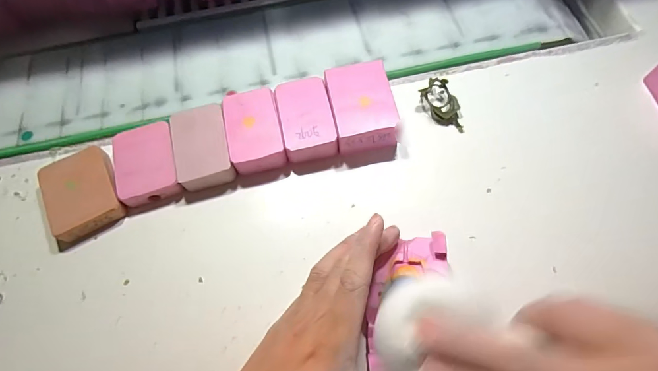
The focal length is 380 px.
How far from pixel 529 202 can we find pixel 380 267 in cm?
14.2

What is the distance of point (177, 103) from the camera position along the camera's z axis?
0.36m

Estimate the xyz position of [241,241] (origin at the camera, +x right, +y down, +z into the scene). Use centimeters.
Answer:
(-7.1, 4.6, 30.7)

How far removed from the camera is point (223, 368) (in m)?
0.27

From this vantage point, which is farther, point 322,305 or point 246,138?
point 246,138

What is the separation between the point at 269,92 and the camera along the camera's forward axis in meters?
0.34

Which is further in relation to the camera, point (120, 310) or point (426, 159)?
point (426, 159)

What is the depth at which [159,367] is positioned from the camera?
10.67 inches

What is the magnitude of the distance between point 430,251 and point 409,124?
131 mm

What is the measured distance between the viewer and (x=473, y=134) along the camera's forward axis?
0.34 m

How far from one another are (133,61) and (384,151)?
26.9 centimetres

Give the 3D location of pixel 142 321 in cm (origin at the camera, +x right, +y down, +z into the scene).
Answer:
(-14.1, 10.3, 28.6)

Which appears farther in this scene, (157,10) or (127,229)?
(157,10)

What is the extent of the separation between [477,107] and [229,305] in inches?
10.93

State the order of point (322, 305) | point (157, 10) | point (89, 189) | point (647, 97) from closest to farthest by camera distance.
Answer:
point (322, 305) → point (89, 189) → point (647, 97) → point (157, 10)

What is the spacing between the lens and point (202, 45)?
386 millimetres

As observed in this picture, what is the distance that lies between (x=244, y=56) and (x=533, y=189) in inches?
11.64

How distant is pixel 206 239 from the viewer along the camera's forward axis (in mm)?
309

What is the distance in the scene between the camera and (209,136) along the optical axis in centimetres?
32.2

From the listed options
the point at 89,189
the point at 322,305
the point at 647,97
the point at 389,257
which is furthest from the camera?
the point at 647,97

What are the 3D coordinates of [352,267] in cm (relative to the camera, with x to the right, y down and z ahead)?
(1.5, 5.2, 23.7)

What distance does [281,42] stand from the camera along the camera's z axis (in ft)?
1.27

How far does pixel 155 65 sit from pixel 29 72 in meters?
0.13
